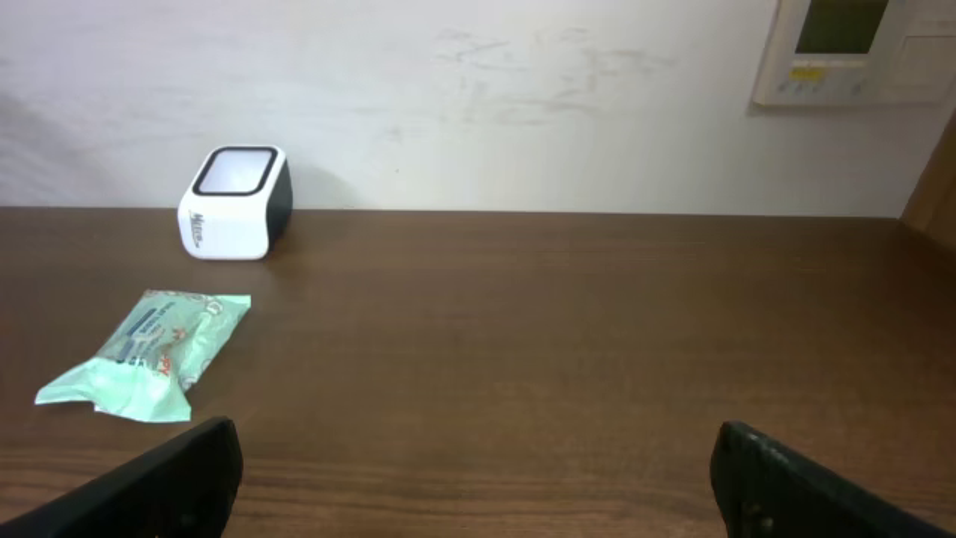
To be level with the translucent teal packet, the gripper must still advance 18 cm.
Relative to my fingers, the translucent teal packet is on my left.
